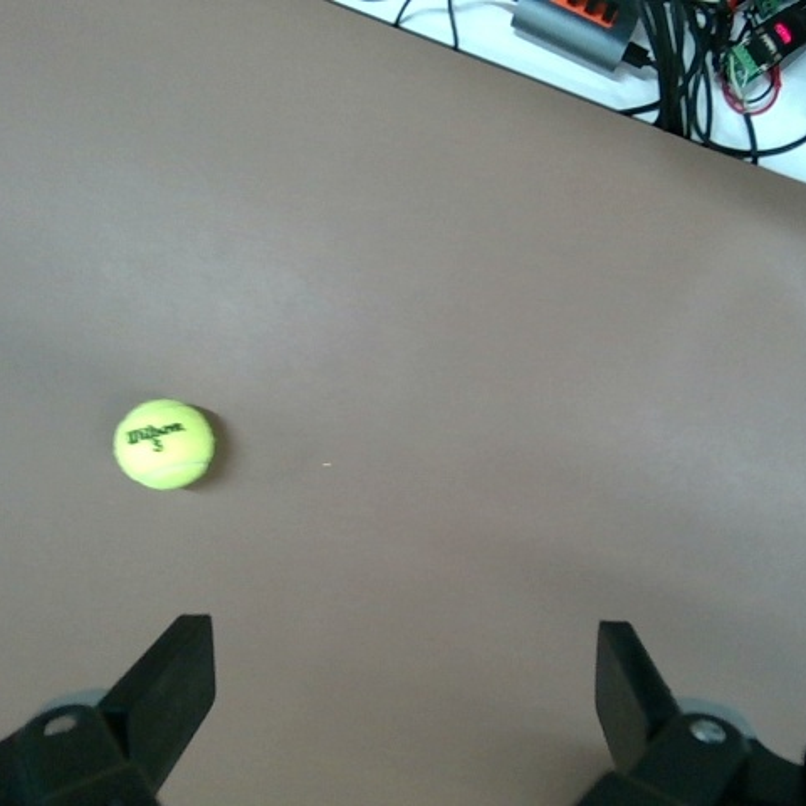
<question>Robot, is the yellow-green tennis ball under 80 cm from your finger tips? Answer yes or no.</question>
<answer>yes</answer>
